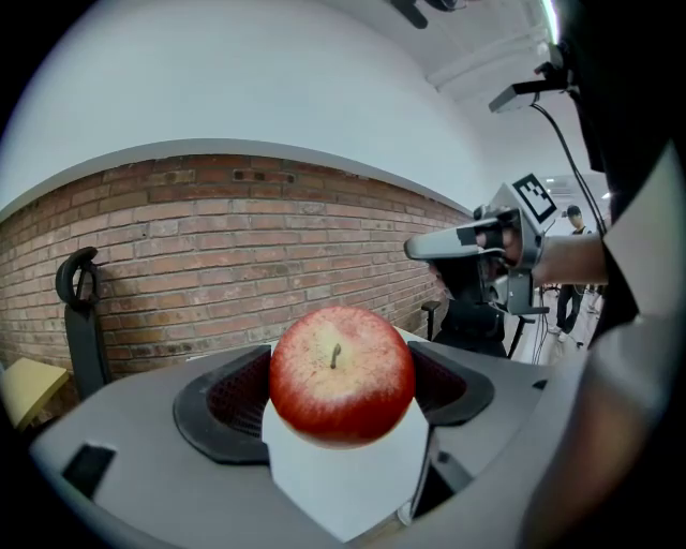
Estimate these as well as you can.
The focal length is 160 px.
1. I'd like to know how much farther point <383, 284> is than the apple at <341, 373> from where the camera is. Answer in a sentence.
The distance from the camera to point <383, 284> exceeds that to the apple at <341, 373> by 789 mm.
2. What's the z-distance of point <430, 175> from the camera? Tell me briefly.
Point <430, 175> sits 819 mm from the camera.
3. How far are the apple at <341, 373> and point <430, 175> from each other? Tell me briefly.
The apple at <341, 373> and point <430, 175> are 1121 mm apart.
4. Is point <262, 145> nearer to the camera than point <363, 206>, or the other way round? Answer in a sentence.
Looking at point <363, 206> and point <262, 145>, what sits nearer the lens is point <262, 145>.
5. i need the depth for point <415, 151>
Tell me briefly.
Point <415, 151> sits 727 mm from the camera.
